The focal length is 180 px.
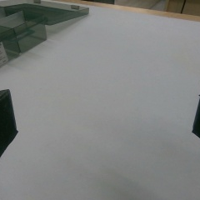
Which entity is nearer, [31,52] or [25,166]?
[25,166]

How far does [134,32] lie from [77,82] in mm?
171

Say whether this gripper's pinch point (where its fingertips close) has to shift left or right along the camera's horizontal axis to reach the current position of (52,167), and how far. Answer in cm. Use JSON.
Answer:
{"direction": "left", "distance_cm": 4.2}

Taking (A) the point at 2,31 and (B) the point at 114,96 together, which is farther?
(A) the point at 2,31

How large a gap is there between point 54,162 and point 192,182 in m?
0.106

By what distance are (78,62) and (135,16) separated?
215 mm

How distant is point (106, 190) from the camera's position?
13.0 centimetres

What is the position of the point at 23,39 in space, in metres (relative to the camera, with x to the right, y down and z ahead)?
(-0.115, -0.091, 0.266)

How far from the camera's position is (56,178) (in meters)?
0.137

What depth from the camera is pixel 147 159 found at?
0.487 ft

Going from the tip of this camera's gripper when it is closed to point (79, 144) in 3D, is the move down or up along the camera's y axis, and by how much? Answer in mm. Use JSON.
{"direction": "down", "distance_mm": 33}

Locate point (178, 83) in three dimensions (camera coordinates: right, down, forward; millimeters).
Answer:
(93, -19, 220)

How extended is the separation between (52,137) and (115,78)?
4.28 inches

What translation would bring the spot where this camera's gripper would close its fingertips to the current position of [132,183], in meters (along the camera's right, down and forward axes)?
(0.021, 0.055, 0.021)

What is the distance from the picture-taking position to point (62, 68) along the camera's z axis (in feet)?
0.807

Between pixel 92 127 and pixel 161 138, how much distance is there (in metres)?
0.062

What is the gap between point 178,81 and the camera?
22.4cm

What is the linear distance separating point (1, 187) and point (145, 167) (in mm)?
111

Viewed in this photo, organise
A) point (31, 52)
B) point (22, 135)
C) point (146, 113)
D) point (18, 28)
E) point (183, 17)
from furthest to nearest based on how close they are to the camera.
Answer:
1. point (183, 17)
2. point (31, 52)
3. point (18, 28)
4. point (146, 113)
5. point (22, 135)

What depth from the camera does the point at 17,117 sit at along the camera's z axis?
0.181 meters

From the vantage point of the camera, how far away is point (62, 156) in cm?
15.0

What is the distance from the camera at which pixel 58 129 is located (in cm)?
17.1

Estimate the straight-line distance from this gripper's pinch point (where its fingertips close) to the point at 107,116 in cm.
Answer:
7.1

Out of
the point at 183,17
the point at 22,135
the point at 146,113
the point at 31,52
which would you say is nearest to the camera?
the point at 22,135

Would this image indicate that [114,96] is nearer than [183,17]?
Yes

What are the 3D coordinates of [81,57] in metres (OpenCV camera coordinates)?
(-0.028, -0.064, 0.269)

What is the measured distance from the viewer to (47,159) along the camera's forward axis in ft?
0.485
